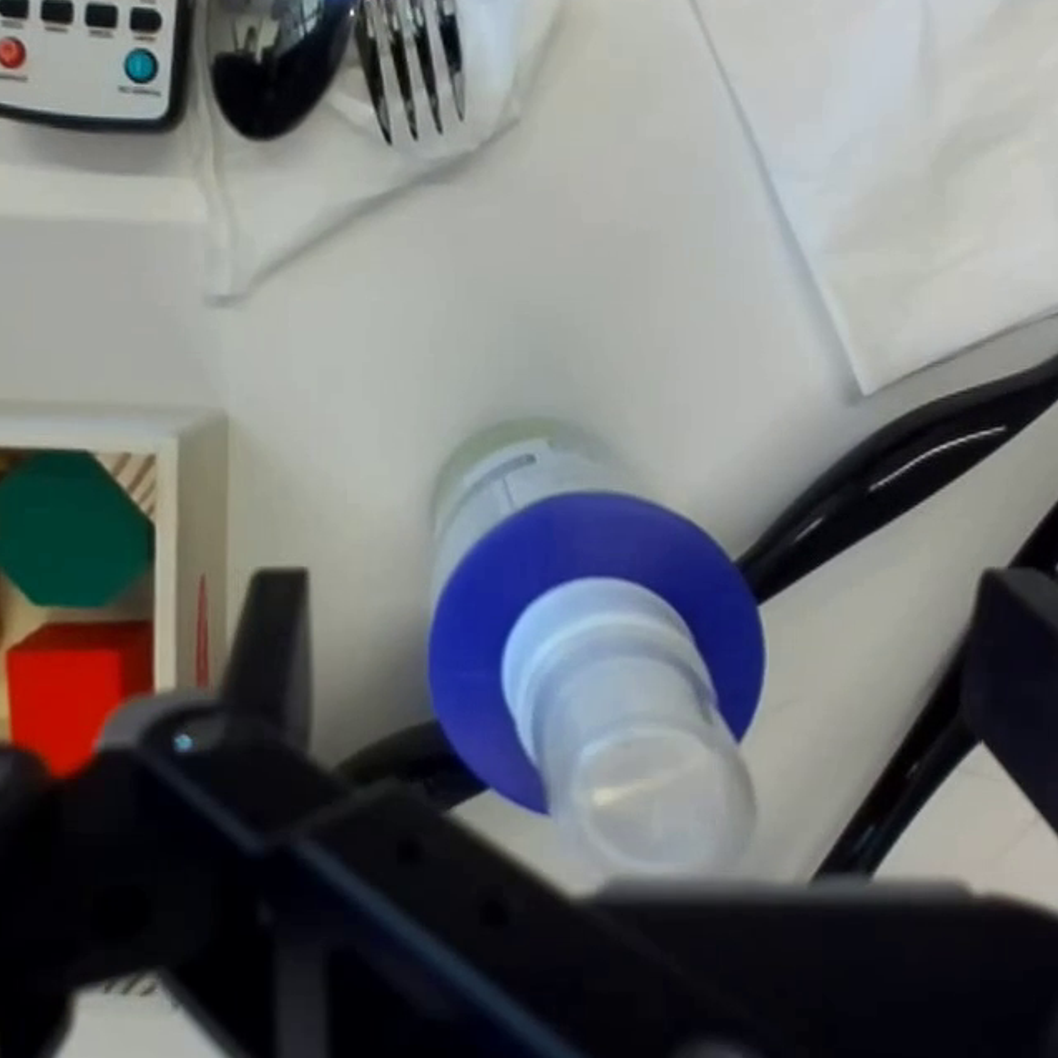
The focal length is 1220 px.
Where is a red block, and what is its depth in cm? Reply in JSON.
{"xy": [83, 661], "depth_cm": 29.6}
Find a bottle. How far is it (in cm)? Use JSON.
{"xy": [592, 641], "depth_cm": 15.8}
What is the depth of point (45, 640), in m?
0.307
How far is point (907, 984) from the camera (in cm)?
8.6
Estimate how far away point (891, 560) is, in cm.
32.2
